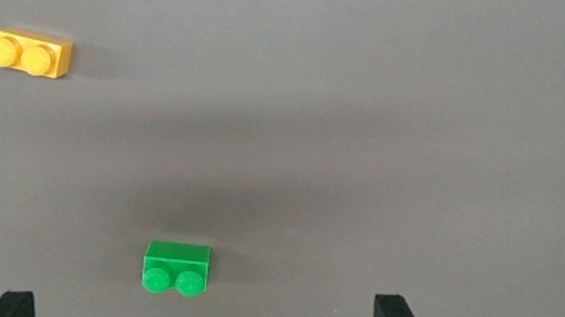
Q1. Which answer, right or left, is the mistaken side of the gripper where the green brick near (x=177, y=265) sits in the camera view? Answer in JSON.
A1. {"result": "right"}

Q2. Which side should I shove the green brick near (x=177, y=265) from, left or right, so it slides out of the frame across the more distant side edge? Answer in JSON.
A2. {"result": "left"}

